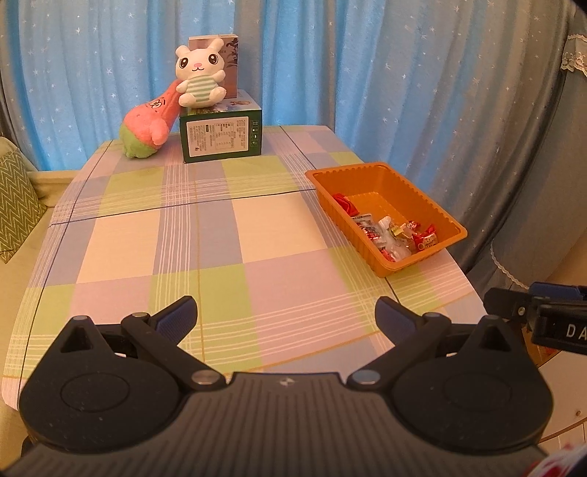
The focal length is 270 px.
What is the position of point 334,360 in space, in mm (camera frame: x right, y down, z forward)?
(61, 163, 318)

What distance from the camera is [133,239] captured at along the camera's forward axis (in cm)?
44.6

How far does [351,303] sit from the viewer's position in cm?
38.6

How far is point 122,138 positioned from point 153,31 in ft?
1.596

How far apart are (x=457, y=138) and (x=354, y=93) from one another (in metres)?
0.499

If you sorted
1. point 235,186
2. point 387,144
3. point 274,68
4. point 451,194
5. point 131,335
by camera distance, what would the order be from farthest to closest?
point 451,194, point 387,144, point 274,68, point 235,186, point 131,335

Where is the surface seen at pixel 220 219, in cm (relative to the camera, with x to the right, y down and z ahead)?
(-12.2, -2.3, 50.4)

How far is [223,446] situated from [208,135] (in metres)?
0.672

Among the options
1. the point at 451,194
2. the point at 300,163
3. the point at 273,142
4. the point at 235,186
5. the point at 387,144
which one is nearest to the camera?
the point at 235,186

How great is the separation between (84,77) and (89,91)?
0.250ft

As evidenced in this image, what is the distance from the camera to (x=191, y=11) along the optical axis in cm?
66.5

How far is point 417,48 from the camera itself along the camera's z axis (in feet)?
2.410

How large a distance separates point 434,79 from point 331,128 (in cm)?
47.8

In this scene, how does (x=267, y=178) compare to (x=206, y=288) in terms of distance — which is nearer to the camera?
(x=206, y=288)

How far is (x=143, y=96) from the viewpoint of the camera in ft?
2.778

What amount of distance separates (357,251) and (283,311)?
178 millimetres

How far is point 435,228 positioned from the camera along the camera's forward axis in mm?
482

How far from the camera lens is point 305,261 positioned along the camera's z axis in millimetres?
444

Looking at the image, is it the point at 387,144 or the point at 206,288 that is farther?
the point at 387,144

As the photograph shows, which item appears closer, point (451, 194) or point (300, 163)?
point (300, 163)

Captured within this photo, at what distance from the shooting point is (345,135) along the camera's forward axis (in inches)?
40.40

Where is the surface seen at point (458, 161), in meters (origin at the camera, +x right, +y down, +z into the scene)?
(0.772, -0.313, 1.024)

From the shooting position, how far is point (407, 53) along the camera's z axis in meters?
0.740
